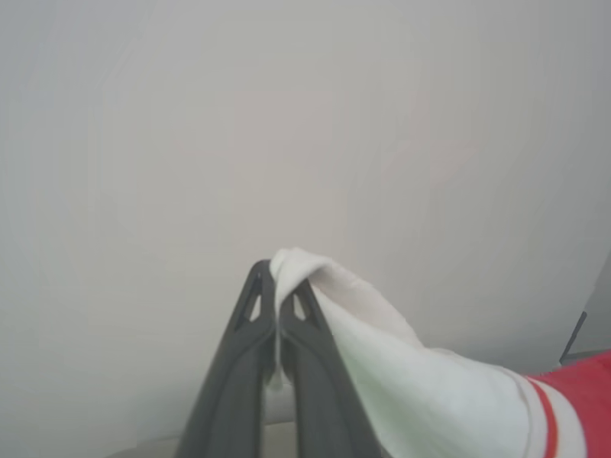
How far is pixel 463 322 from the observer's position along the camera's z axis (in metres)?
0.65

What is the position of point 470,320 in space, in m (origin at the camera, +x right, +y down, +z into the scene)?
(0.277, 0.153, 0.650)

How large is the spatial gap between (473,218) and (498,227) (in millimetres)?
46

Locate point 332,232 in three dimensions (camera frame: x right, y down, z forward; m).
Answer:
(0.035, 0.004, 0.498)

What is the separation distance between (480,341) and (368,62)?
1.781 ft

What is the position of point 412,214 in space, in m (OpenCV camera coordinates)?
(0.141, -0.019, 0.502)

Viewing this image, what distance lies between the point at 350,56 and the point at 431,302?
0.41m

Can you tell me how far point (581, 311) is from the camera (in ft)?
2.22

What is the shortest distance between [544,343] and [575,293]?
131 mm

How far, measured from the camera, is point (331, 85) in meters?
0.39

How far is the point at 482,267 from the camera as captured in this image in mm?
580

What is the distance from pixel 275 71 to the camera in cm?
37.0

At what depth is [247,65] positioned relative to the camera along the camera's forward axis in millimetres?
362

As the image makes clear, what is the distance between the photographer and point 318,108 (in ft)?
1.31

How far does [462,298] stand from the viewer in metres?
0.62

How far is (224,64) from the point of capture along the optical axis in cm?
35.6

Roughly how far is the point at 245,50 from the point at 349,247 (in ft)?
0.94
